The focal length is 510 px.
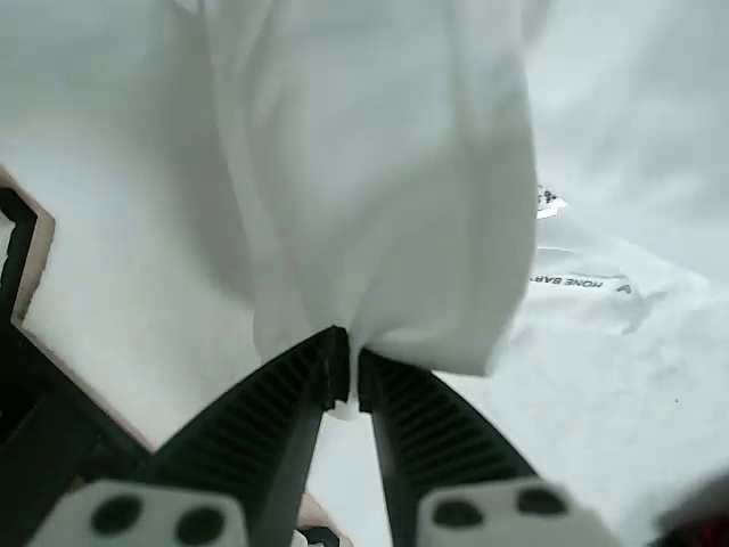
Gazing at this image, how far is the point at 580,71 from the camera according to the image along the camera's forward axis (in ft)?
0.54

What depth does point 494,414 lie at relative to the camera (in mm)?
234

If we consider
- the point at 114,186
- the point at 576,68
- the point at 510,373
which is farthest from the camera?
the point at 510,373

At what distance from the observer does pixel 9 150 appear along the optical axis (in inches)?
7.23

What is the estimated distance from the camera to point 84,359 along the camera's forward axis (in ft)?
0.75

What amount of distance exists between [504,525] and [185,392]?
0.20m

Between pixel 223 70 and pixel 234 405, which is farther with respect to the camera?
pixel 223 70

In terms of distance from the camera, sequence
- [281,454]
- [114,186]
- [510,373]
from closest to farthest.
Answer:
[281,454]
[114,186]
[510,373]

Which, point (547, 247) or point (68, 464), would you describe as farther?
point (68, 464)

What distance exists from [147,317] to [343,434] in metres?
0.10

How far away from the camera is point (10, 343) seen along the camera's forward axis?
0.733 feet

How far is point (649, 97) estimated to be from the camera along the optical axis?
16.6 centimetres

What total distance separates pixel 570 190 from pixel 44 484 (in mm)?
252

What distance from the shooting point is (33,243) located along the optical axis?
202 mm

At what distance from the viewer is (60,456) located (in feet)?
0.77

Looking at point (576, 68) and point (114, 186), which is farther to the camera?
point (114, 186)

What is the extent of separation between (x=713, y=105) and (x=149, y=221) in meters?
0.20

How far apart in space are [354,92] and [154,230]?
9.6 cm

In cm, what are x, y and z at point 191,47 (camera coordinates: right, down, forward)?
(-5.9, -7.2, 16.5)

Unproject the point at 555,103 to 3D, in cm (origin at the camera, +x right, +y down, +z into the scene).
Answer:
(5.8, -5.6, 16.8)

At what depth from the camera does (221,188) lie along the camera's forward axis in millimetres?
187

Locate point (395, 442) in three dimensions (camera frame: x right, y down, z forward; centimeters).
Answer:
(0.4, 3.1, 9.5)

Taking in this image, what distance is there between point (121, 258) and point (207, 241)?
0.120ft
